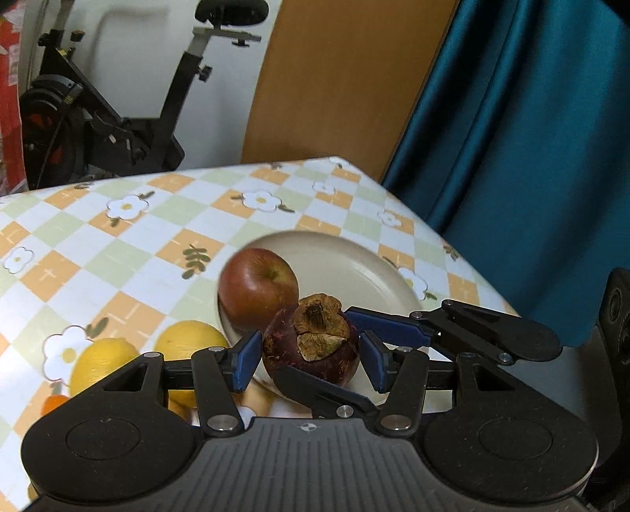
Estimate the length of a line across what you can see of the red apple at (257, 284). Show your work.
Actual size ≈ 6.1 cm
Endpoints: (225, 312), (285, 261)
Size in the image = √((285 − 225)² + (312 − 261)²) = 79 px
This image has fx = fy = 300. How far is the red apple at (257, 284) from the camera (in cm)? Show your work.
Depth = focal length × actual size / size in the image = 300 × 6.1 / 79 = 23.2 cm
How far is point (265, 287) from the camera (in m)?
0.211
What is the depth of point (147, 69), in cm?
84.6
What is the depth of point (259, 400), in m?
0.200
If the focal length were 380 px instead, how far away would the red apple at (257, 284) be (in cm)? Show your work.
Depth = focal length × actual size / size in the image = 380 × 6.1 / 79 = 29.3 cm
